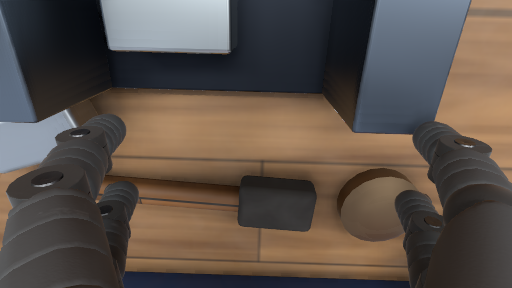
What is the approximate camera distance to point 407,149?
0.825 feet

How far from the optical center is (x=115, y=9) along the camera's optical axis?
0.490 ft

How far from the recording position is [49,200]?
0.07 m

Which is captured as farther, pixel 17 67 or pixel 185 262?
pixel 185 262

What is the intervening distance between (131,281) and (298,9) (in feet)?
1.06

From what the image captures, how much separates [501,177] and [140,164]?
258 mm

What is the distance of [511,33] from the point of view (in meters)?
0.21

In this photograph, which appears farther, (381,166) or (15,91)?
(381,166)

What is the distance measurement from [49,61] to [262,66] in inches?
5.08

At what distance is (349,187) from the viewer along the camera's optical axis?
259 mm

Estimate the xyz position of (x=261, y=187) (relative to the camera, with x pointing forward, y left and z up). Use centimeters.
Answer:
(24.4, -0.5, -3.9)

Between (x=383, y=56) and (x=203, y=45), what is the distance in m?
0.09

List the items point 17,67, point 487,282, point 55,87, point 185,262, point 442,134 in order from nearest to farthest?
point 487,282
point 442,134
point 17,67
point 55,87
point 185,262

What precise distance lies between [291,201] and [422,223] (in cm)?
13.5

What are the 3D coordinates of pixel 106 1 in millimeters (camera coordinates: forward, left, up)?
(148, 80, 76)

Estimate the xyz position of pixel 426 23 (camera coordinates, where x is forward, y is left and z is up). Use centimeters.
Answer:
(11.8, -7.3, 5.1)

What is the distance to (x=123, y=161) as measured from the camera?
0.26 m

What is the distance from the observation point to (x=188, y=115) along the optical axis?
24.2cm

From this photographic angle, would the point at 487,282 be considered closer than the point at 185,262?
Yes

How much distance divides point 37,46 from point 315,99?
0.614 ft

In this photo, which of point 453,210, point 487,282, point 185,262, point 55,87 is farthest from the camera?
point 185,262

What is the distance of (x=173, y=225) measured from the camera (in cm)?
29.4

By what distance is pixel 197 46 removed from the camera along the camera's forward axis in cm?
15.6
